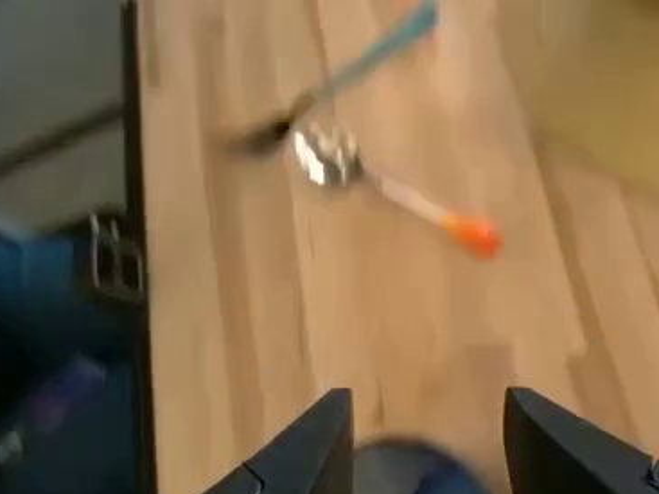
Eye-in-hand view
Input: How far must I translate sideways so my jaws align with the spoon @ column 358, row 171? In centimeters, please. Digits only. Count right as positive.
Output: -3.5
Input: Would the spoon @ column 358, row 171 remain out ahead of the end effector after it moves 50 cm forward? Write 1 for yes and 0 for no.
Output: 0
